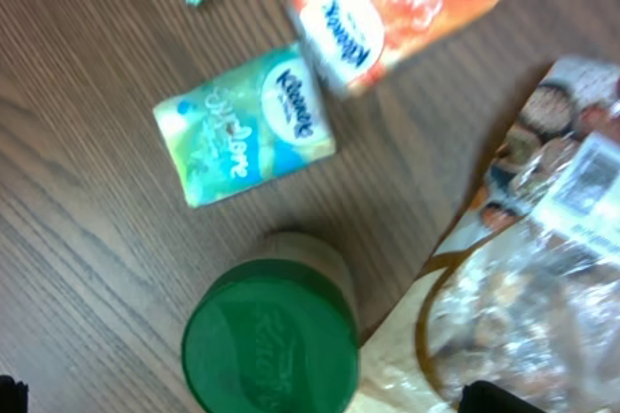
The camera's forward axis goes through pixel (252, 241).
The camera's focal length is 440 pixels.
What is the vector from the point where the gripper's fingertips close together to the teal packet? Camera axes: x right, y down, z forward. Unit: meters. (-0.003, -0.084, 0.101)
